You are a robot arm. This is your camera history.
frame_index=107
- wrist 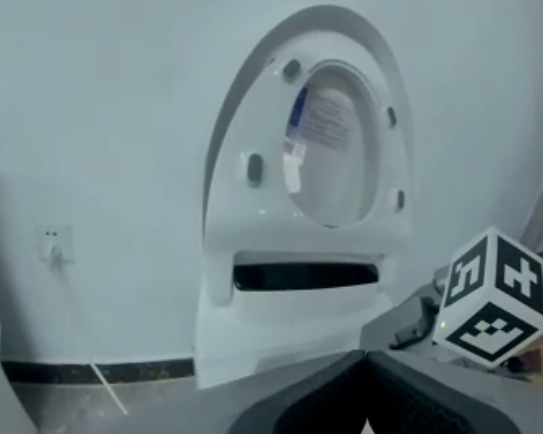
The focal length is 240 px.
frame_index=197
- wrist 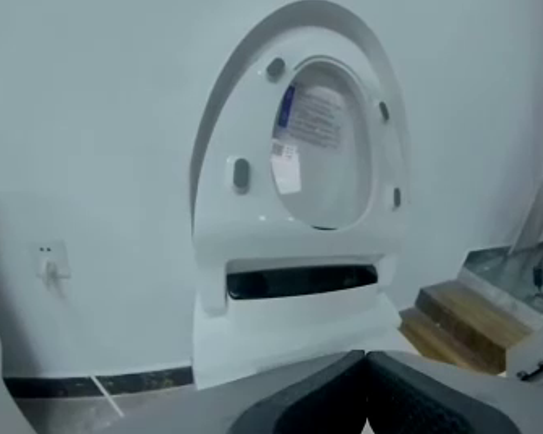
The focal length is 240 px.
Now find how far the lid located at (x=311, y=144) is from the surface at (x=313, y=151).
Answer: 13 mm
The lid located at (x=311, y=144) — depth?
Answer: 461 mm
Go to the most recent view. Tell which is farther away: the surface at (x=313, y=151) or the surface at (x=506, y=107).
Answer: The surface at (x=506, y=107)
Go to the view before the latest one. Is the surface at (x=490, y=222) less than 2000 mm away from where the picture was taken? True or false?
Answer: True
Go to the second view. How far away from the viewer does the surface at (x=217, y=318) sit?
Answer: 388 mm
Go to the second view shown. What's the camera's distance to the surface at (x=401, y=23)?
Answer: 496 mm
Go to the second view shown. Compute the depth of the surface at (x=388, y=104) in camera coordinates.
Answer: 443 mm
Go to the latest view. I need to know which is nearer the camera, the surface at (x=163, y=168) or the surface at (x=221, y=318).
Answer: The surface at (x=221, y=318)
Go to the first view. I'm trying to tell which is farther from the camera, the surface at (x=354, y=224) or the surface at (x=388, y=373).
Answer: The surface at (x=354, y=224)
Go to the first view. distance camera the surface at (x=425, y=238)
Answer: 853 mm
